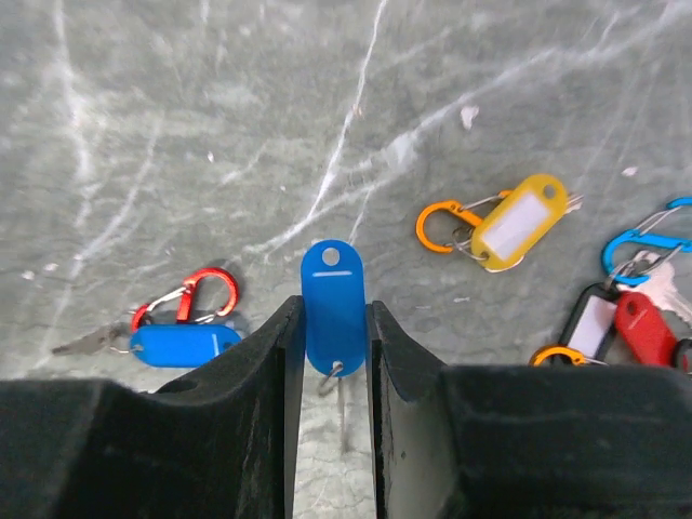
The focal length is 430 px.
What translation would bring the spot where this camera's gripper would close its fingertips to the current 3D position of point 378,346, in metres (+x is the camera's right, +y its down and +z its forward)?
(0.009, 0.004, -0.051)

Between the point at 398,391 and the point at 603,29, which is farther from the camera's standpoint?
the point at 603,29

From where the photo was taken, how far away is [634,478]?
1.13 inches

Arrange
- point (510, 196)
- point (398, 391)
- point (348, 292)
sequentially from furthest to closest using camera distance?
point (510, 196), point (348, 292), point (398, 391)

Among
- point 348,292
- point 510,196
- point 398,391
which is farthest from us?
point 510,196

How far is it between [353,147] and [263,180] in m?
0.042

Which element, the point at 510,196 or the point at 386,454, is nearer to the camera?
the point at 386,454

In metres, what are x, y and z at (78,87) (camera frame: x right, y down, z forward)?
(-0.122, -0.075, 0.186)

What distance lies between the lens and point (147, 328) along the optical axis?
7.09 inches

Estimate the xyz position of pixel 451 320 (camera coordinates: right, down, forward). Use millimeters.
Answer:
(43, 29, 190)

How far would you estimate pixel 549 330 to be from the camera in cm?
19.0

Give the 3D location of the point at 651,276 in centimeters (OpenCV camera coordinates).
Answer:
(13.1, 0.9, 18.6)

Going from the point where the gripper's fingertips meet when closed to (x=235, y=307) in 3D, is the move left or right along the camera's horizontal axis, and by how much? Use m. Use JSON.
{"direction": "left", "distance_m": 0.050}

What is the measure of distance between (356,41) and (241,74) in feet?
0.172

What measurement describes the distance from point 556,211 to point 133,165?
0.184 m

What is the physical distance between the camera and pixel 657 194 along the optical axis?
189 mm

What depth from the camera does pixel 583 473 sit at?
0.095 ft

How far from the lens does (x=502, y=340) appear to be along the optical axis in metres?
0.190

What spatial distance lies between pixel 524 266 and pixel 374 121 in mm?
93

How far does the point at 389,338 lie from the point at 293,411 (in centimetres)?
3.5

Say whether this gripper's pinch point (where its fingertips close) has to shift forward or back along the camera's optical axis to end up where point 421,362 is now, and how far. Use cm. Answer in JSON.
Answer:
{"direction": "back", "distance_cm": 6.3}

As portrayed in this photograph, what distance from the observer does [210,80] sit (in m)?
0.186

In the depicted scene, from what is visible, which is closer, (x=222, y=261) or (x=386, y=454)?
(x=386, y=454)

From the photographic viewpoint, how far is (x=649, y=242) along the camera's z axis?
18.3 centimetres

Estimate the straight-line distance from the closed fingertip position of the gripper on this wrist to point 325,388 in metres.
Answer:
0.060

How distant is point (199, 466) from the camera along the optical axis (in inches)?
2.15
